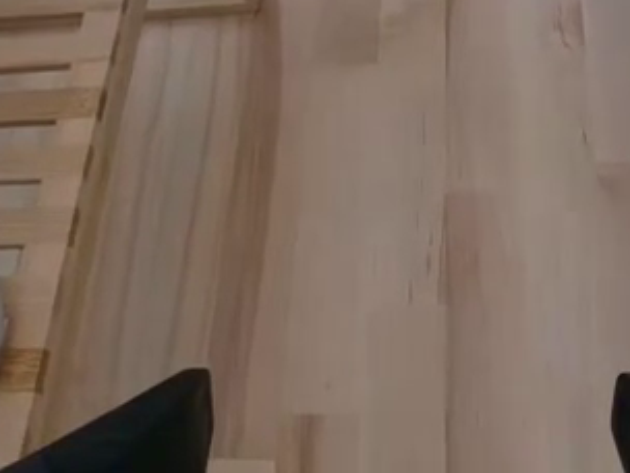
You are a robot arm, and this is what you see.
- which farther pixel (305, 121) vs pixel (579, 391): Pixel (305, 121)
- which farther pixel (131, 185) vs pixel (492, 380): Pixel (131, 185)
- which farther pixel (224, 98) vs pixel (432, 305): Pixel (224, 98)
